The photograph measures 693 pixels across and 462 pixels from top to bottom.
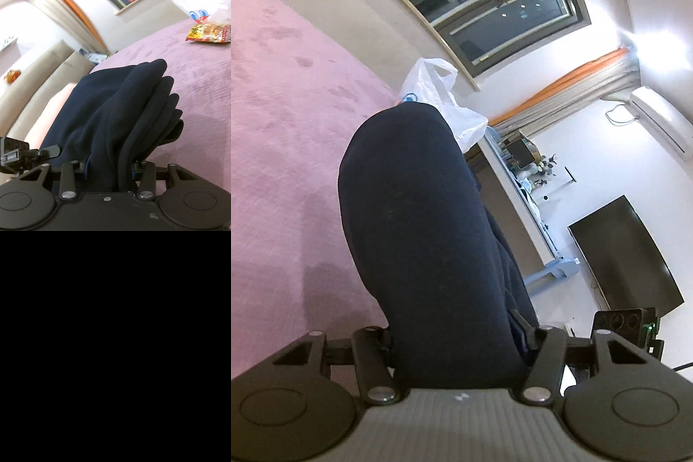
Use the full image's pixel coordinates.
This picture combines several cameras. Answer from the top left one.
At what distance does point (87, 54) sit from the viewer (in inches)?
76.45

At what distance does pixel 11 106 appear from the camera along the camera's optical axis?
966 millimetres

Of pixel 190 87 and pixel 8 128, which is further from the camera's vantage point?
pixel 8 128

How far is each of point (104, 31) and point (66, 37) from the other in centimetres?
59.3

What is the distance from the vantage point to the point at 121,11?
1.410 meters

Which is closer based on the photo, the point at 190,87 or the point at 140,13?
the point at 190,87

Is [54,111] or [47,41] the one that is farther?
[47,41]

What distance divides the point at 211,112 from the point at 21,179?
1.214 ft

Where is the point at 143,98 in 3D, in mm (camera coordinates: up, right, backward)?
(13, 21, -99)

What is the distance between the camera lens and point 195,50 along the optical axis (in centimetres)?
46.0

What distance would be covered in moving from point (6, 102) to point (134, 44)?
1.327m

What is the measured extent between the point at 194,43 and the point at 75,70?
4.243ft

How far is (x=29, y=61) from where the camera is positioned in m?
1.289

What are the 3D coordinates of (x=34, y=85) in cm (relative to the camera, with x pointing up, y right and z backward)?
(32.9, -82.8, -116.1)

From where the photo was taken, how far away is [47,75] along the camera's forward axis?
1270 millimetres

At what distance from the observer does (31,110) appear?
1065mm

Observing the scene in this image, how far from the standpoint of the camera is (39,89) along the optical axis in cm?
118.0
